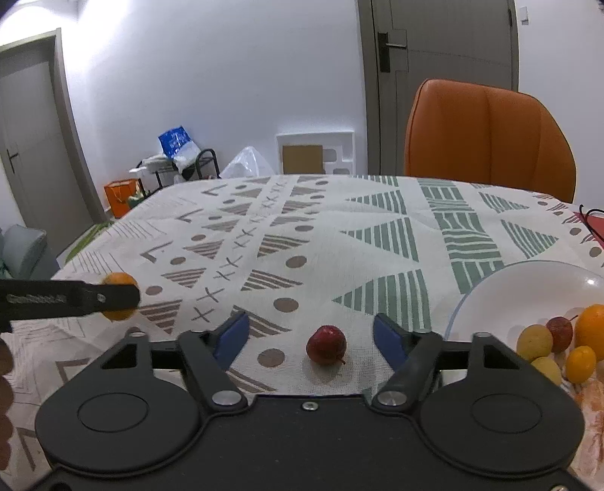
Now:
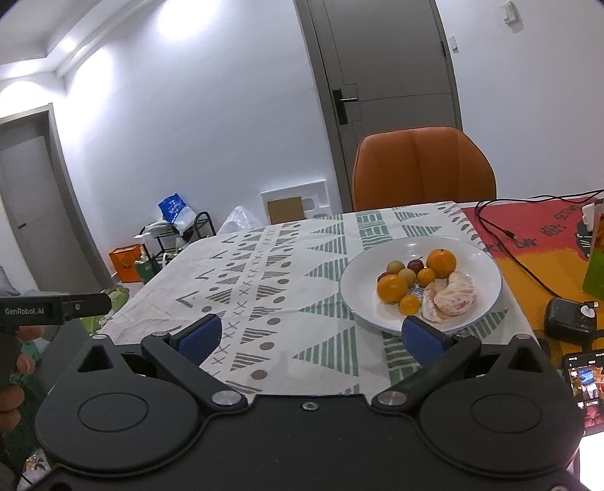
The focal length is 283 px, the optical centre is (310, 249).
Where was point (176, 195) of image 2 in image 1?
[181, 128]
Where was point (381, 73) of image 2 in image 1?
[437, 26]
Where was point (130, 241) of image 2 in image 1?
[126, 175]
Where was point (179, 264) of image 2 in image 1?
[132, 222]
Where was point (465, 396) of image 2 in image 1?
on the gripper
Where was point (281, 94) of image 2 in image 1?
[317, 27]
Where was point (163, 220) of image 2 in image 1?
[163, 154]
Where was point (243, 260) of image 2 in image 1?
[221, 233]
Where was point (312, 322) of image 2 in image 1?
hidden
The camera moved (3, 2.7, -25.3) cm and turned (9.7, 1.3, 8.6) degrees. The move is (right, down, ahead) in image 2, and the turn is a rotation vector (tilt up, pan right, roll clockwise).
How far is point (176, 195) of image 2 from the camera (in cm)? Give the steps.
In image 1: (181, 128)
Lens distortion: too large to triangulate
Depth ~ 199.0 cm
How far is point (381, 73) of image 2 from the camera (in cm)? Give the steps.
In image 1: (437, 26)
Lens distortion: too large to triangulate
Depth ~ 145.5 cm
